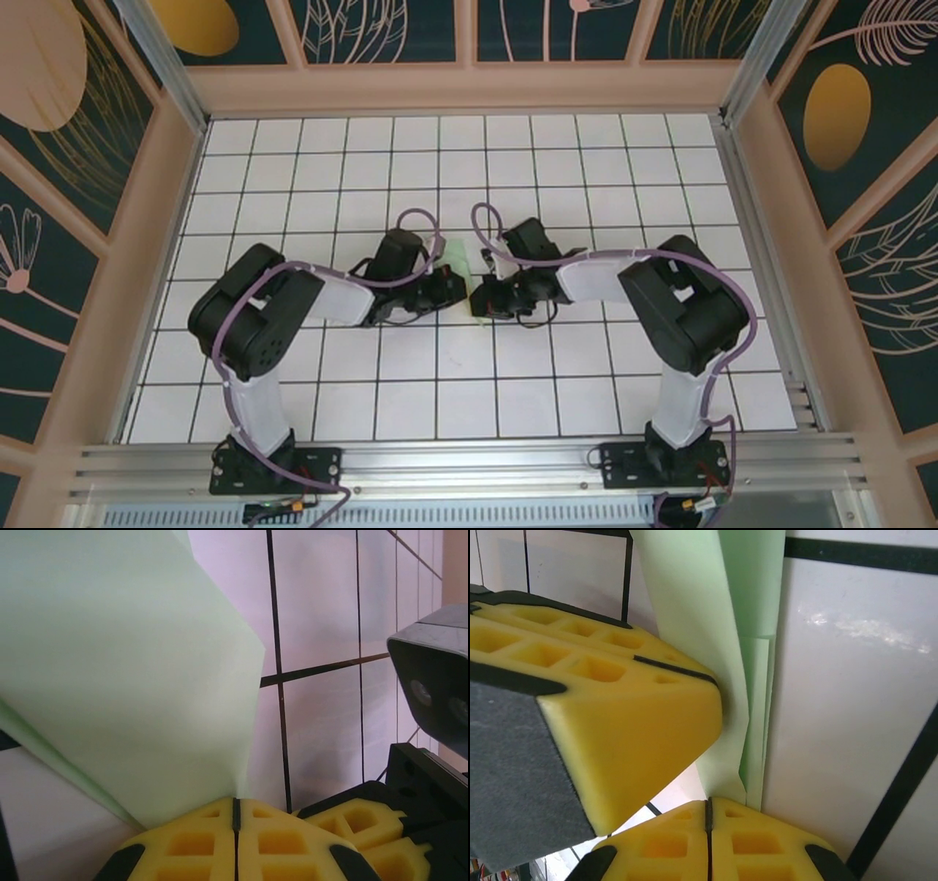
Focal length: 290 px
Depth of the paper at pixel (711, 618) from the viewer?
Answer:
7.4 cm
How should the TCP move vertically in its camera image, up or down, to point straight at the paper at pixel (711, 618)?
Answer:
up
